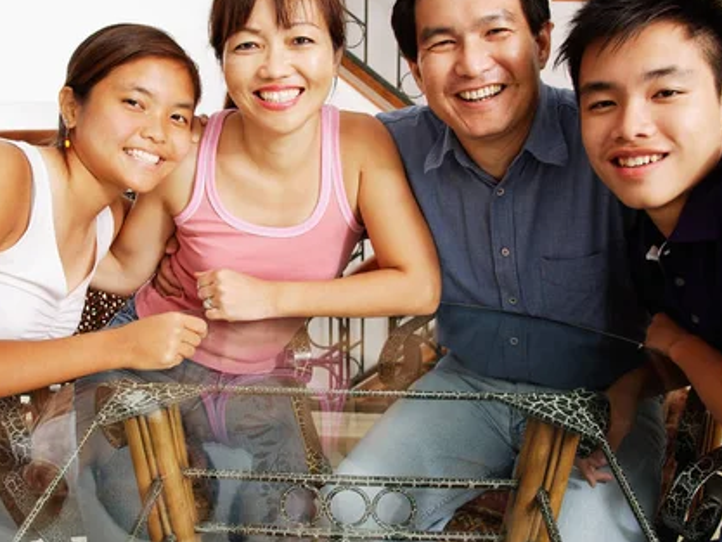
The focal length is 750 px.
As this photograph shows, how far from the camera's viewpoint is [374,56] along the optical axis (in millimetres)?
4700

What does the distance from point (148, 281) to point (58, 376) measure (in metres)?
0.46

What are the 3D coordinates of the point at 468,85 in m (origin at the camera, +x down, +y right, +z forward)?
(-0.32, 0.18, 1.27)

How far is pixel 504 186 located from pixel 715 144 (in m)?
0.42

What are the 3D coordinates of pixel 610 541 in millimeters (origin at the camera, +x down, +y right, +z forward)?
(369, 341, 1044)

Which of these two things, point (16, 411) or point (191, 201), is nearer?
point (16, 411)

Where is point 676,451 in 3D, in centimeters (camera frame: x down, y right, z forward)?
(27, 48, 116)

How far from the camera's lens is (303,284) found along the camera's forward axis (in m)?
1.37

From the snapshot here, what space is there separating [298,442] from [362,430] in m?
0.12

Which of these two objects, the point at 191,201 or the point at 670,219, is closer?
the point at 670,219

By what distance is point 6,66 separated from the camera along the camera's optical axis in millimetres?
5094

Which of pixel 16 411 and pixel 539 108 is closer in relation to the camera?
pixel 16 411

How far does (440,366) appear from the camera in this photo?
1.41 m

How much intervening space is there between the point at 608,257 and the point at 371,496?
0.62 m

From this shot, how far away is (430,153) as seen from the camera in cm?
144

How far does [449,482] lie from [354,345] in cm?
46

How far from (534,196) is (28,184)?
2.87 ft

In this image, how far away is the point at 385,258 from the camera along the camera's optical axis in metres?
1.44

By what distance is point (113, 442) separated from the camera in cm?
110

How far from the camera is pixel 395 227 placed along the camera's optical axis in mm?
1422

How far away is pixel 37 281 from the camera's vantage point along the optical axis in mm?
1234
